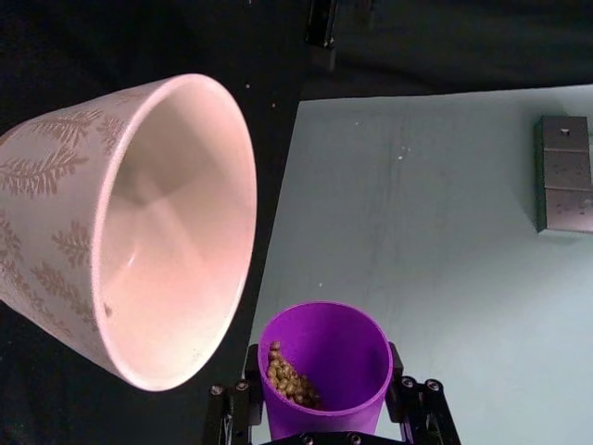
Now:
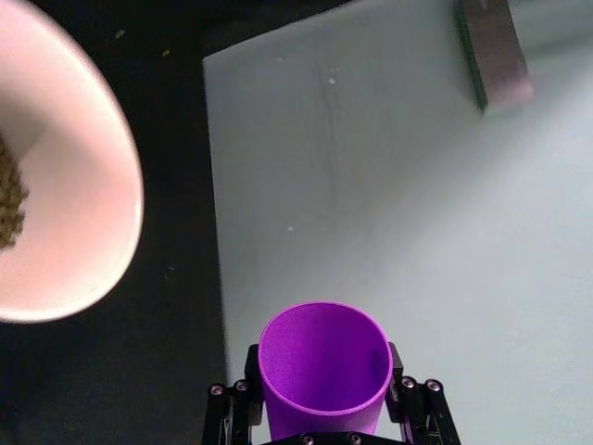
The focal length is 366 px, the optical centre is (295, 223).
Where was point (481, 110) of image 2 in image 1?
[538, 230]
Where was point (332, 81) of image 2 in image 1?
[400, 157]
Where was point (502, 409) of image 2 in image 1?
out of view
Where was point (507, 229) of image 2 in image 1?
[536, 355]
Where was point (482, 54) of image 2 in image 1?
[552, 178]
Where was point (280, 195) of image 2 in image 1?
[321, 249]
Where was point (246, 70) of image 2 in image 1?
[323, 124]
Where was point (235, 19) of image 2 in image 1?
[330, 79]
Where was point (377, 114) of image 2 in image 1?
[435, 202]
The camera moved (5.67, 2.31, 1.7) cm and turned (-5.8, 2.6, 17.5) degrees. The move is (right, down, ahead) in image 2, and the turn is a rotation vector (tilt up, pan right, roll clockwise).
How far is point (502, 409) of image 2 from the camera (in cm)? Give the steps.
In image 1: out of view, so can't triangulate
Estimated depth ≈ 64.8 cm
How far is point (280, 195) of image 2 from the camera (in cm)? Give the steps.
In image 1: (321, 249)
Lens distortion: small
With the camera's turn undone = (321, 249) rotated by (5.8, -2.6, -17.5) degrees = (306, 206)
Parallax in x = 306 − 280 = 26 px
Pixels from centre = 306 − 295 = 11 px
Depth = (focal length × move right − pixels from centre × move ahead) / parallax = (366 × 5.67 − 11 × 1.7) / 26 = (2075.22 − 18.7) / 26 = 2056.52 / 26 = 79.1 cm
